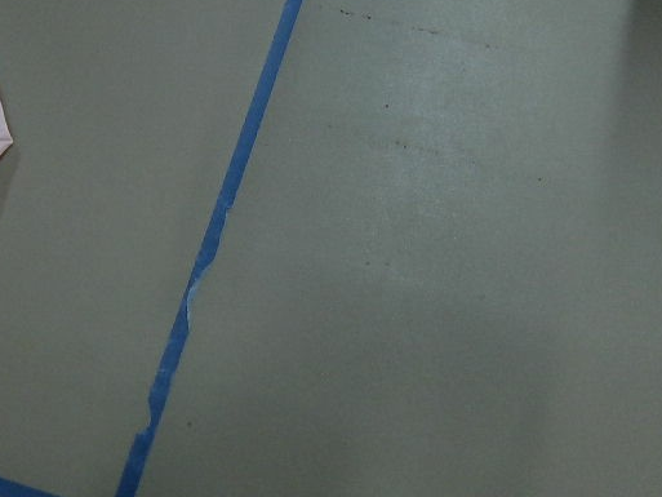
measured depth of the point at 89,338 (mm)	329
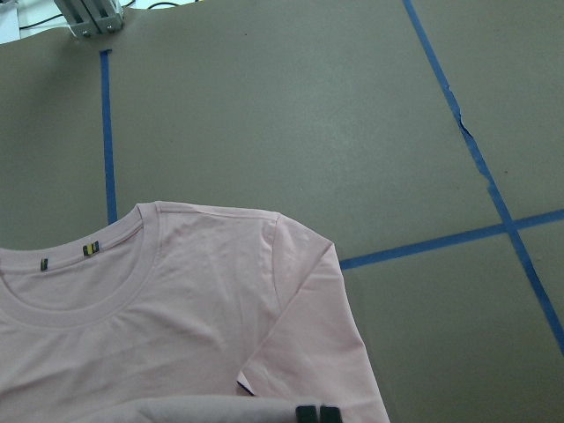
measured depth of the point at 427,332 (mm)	371
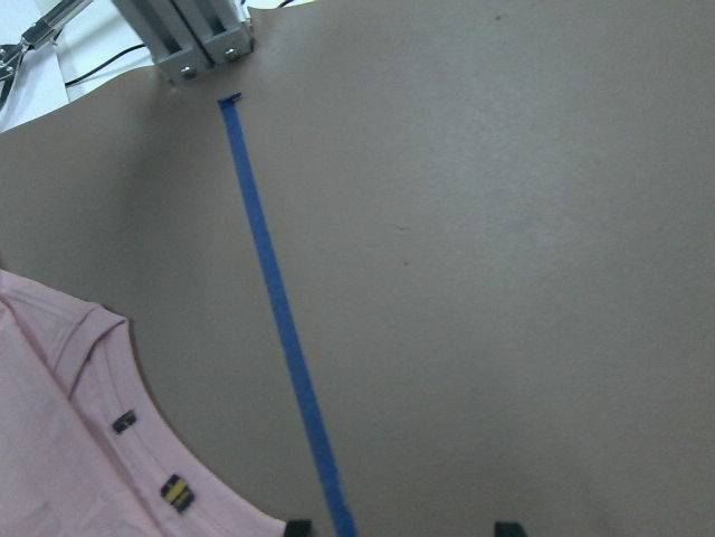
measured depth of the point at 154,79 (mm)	360
